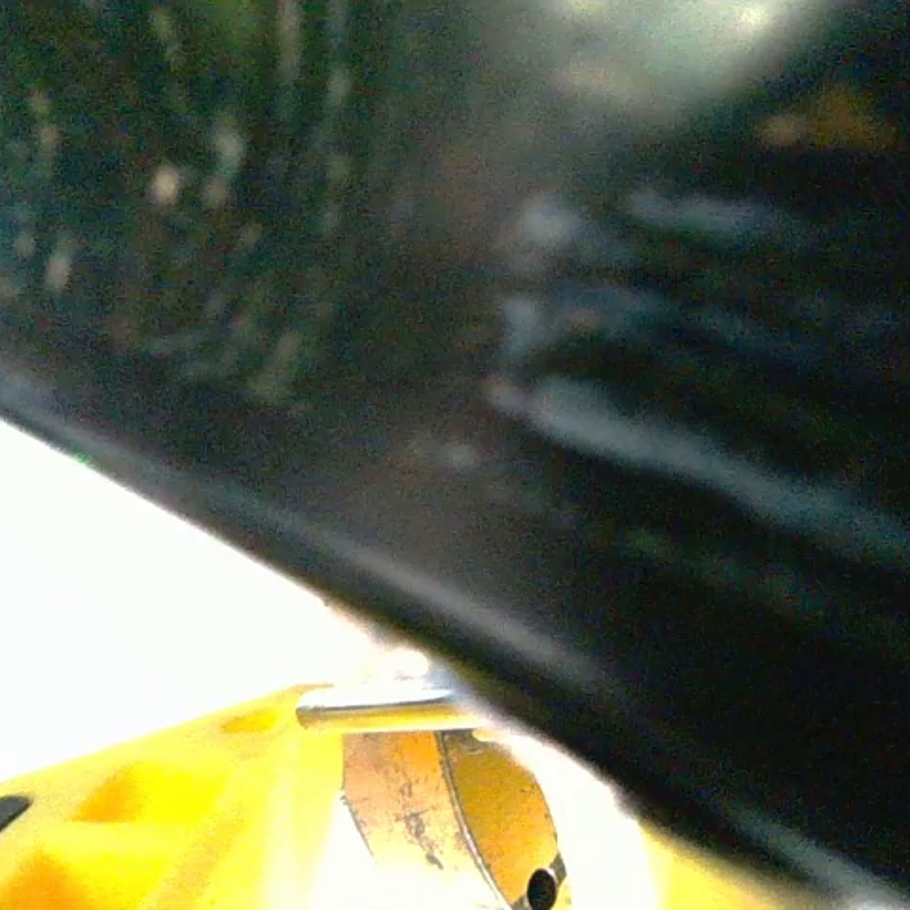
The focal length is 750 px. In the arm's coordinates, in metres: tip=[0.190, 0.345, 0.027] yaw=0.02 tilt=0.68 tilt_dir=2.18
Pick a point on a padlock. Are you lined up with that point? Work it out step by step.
Padlock: pixel (444, 797)
Spot straight below the gripper: (488, 721)
Gap right in the picture ≈ -0.004 m
Gap up in the picture ≈ -0.009 m
Picture right, in the arm's axes = (cos(yaw), sin(yaw)) = (cos(0.02), sin(0.02)) = (1.000, 0.020)
Picture up, in the arm's axes = (-sin(yaw), cos(yaw)) = (-0.020, 1.000)
Move = gap right × picture right + gap up × picture up = -0.004 × (1.000, 0.020) + (-0.009) × (-0.020, 1.000) = (-0.004, -0.009) m
New position = tip + move = (0.190, 0.345) + (-0.004, -0.009) = (0.186, 0.336) m
Distance to move = √((-0.004)² + (-0.009)²) = 0.010 m
Lined up (within 0.02 m)? 0.010 < 0.02, so yes
